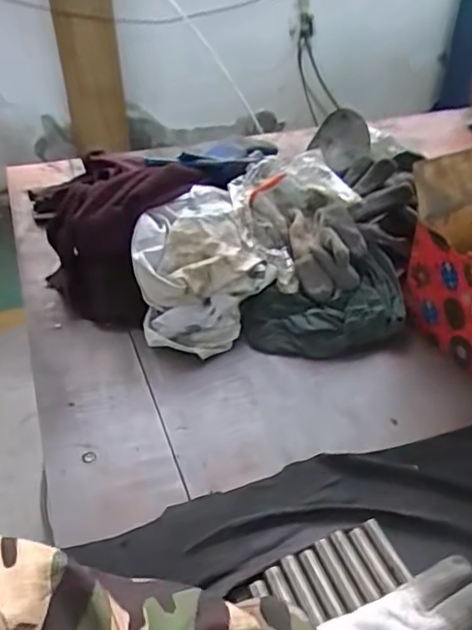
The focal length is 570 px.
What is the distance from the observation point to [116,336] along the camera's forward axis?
2.067 ft

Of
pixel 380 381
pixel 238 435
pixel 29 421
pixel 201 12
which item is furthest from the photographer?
pixel 201 12

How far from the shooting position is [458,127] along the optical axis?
3.905 feet

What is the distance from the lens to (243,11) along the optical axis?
2416 millimetres

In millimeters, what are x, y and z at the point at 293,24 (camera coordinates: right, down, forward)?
(268, -1335, 2668)

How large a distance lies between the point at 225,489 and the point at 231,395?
0.352 feet

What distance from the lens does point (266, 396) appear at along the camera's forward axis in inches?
21.55

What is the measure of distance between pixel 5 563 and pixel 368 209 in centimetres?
57.4

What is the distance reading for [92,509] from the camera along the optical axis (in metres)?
0.448

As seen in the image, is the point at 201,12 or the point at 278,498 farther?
the point at 201,12

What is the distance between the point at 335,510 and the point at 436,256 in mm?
281

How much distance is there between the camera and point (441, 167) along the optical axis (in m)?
0.593

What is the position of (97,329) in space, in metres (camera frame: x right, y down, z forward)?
(-0.153, 0.016, 0.635)

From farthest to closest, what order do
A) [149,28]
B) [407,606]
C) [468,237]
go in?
[149,28] > [468,237] > [407,606]

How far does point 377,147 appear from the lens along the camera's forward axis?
78.4 centimetres

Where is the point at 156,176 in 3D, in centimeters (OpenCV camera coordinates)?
(-9.4, -16.4, 68.5)

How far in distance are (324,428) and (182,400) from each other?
0.450 ft

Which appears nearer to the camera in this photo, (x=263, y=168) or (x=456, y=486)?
(x=456, y=486)

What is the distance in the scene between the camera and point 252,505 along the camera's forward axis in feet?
1.472

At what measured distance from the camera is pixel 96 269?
64.8cm

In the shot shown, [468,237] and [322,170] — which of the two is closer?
[468,237]

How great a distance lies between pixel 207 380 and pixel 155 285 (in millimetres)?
118

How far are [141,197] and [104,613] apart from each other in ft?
1.600
